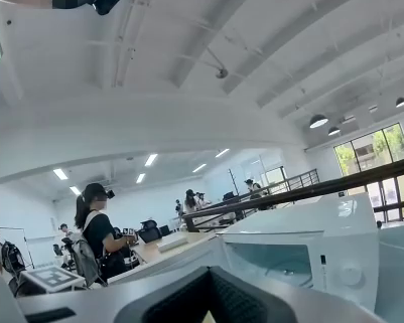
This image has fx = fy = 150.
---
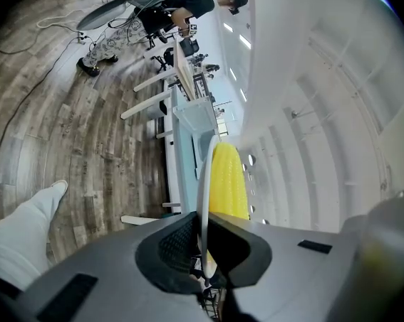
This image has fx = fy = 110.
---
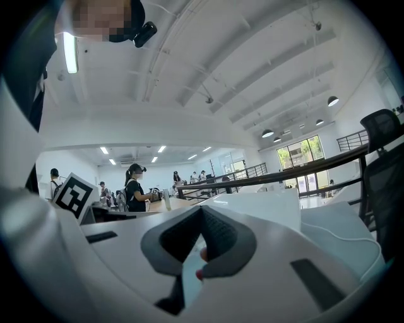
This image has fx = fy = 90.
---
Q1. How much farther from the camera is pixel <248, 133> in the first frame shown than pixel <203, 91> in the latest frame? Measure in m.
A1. 1.44 m

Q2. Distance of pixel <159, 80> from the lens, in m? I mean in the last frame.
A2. 1.92 m

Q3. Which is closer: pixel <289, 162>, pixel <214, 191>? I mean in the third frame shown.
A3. Pixel <214, 191>

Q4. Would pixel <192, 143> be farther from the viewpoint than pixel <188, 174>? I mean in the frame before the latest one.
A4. Yes

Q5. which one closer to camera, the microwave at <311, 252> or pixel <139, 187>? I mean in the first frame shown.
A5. The microwave at <311, 252>

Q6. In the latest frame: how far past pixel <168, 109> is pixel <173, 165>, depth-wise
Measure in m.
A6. 2.29 m

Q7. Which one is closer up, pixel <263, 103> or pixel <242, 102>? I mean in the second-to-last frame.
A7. Pixel <263, 103>

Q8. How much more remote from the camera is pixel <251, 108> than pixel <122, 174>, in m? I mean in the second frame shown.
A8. 2.54 m

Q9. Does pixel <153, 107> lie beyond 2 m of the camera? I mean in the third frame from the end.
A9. Yes

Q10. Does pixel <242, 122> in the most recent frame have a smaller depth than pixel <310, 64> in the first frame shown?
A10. No

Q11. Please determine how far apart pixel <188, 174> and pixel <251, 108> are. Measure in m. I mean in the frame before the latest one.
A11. 3.90 m

